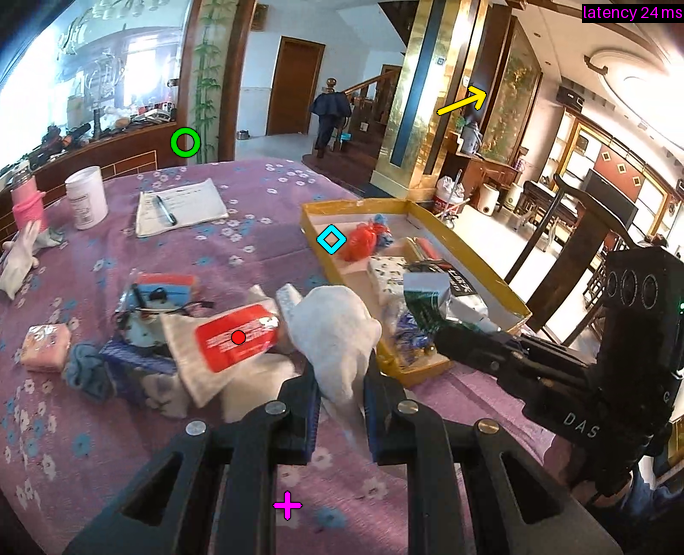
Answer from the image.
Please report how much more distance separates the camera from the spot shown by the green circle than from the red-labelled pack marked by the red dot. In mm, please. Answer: 702 millimeters
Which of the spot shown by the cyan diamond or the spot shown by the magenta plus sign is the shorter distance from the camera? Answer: the spot shown by the magenta plus sign
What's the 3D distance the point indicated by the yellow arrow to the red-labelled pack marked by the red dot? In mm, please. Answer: 3370 millimeters
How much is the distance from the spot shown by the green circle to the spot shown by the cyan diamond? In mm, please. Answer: 1023 millimeters
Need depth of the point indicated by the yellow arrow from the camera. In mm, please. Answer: 2049 millimeters
